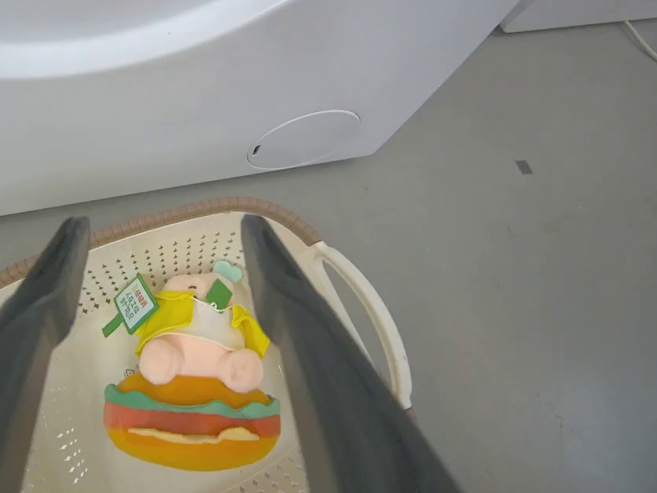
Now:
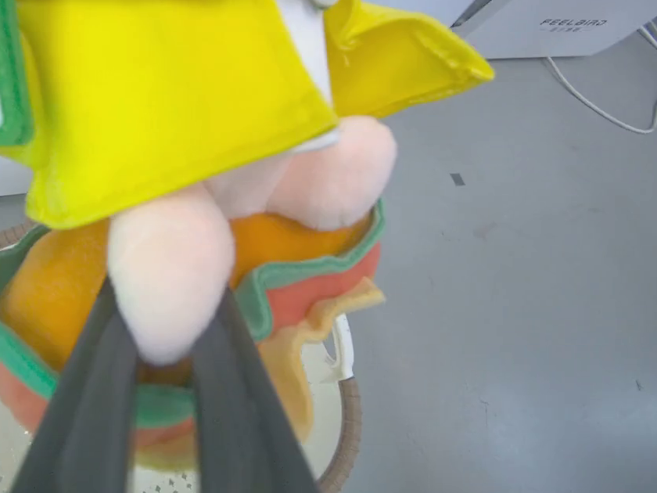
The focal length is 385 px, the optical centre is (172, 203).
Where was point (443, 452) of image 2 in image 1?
[511, 474]
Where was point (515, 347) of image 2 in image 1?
[594, 355]
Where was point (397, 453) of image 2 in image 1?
[459, 475]
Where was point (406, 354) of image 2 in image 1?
[468, 367]
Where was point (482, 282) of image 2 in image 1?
[556, 283]
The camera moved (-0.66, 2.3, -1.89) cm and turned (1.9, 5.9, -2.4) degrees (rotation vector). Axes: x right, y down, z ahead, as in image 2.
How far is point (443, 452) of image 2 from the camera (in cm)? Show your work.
Same point in image 1: (511, 474)
Lens distortion: too large to triangulate
Depth ~ 38.8 cm
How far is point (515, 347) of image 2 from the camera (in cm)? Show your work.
Same point in image 1: (594, 355)
Lens distortion: too large to triangulate
Depth ~ 44.6 cm
